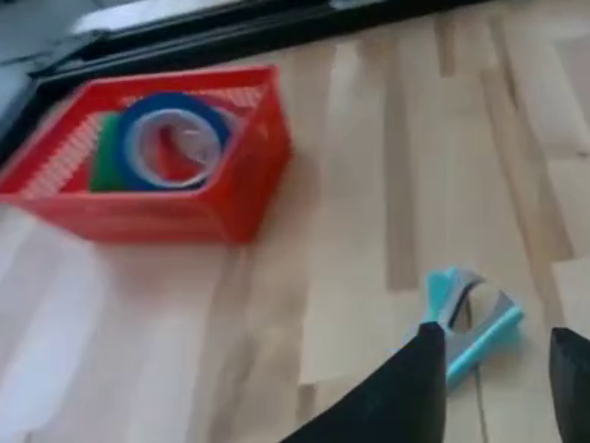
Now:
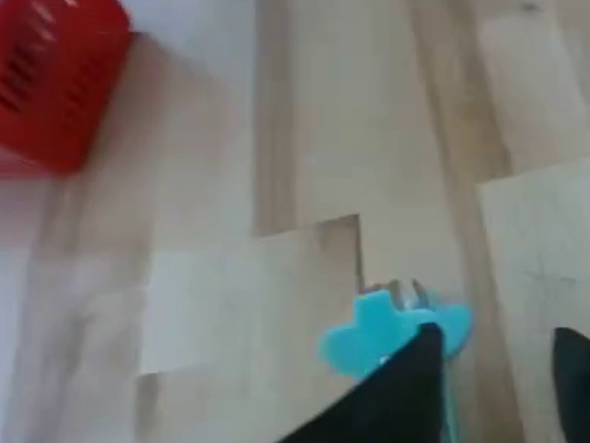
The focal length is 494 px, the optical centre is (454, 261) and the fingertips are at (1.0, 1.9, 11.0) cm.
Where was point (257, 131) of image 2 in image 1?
[388, 221]
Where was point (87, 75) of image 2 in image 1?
[266, 179]
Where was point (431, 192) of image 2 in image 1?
[517, 267]
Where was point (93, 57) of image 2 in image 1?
[271, 168]
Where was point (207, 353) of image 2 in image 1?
[352, 370]
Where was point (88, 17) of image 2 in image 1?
[274, 143]
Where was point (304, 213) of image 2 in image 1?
[424, 277]
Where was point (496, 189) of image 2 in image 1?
[565, 267]
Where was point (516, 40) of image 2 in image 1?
[574, 174]
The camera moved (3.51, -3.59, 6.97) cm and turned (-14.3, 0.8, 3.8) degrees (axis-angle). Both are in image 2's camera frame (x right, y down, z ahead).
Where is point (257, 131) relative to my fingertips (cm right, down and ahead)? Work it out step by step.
In image 1: (388, 221)
Lens distortion: small
Without the rotation = (388, 221) rotated by (14.3, -0.8, -3.8) degrees = (370, 97)
Disparity in x = 370 - 257 = 113 px
Pixels from centre = 370 - 454 = -84 px
Depth = (focal length × move right - pixels from centre × move ahead) / disparity = (494 × 3.51 - (-84) × 6.97) / 113 = (1733.94 - (-585.48)) / 113 = 2319.42 / 113 = 20.5 cm
Right of the camera = (x - centre x) × depth / focal length = (257 - 454) × 20.5 / 494 = -8.2 cm
Down from the camera = (y - centre y) × depth / focal length = (131 - 261) × 20.5 / 494 = -5.4 cm
From the fingertips = (right, down, depth) - fingertips = (-8.2, -5.4, 20.5) - (1.0, 1.9, 11.0) = (-9.2, -7.3, 9.5) cm
Between the fingers? no
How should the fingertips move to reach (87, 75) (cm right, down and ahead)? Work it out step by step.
In image 1: (266, 179)
Lens distortion: small
Without the rotation = (266, 179) rotated by (14.3, -0.8, -3.8) degrees = (234, 58)
Disparity in x = 234 - 87 = 147 px
Pixels from centre = 234 - 454 = -220 px
Depth = (focal length × move right - pixels from centre × move ahead) / disparity = (494 × 3.51 - (-220) × 6.97) / 147 = (1733.94 - (-1533.4)) / 147 = 3267.34 / 147 = 22.2 cm
Right of the camera ≈ -16.7 cm
Down from the camera ≈ -8.5 cm
From the fingertips = (right, down, depth) - fingertips = (-16.7, -8.5, 22.2) - (1.0, 1.9, 11.0) = (-17.7, -10.4, 11.2) cm
Between the fingers? no
